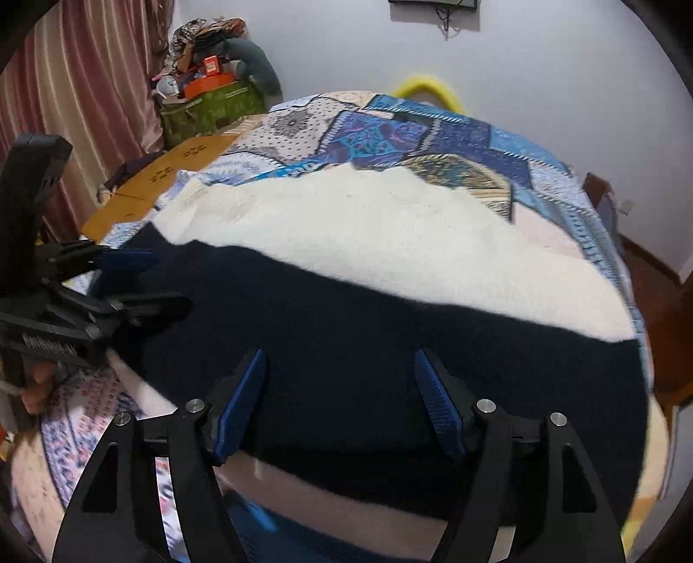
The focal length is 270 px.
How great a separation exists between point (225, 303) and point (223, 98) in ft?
4.905

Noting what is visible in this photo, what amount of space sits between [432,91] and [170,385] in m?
1.417

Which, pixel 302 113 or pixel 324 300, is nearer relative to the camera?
pixel 324 300

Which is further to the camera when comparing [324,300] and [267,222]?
[267,222]

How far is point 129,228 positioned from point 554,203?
65.2 cm

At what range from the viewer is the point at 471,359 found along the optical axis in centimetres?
10.9

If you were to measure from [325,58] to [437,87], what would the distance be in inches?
23.56

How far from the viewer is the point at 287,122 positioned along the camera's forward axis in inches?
20.79

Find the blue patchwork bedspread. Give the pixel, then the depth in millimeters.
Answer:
(433,129), 456 millimeters

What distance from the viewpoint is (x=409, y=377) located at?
0.107 meters

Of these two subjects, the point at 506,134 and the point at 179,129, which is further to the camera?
the point at 179,129

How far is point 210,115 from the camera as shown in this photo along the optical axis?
1.066 m

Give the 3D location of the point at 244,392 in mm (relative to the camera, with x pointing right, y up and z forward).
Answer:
(-32, -36, 84)

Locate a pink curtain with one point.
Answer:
(86, 86)

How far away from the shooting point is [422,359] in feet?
0.325

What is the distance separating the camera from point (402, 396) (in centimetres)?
10.1

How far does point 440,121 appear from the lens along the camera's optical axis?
18.51 inches

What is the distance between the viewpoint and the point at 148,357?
0.121 metres

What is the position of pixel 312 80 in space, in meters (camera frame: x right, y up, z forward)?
(-0.138, 1.145, 1.150)

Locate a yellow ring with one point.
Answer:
(429, 86)
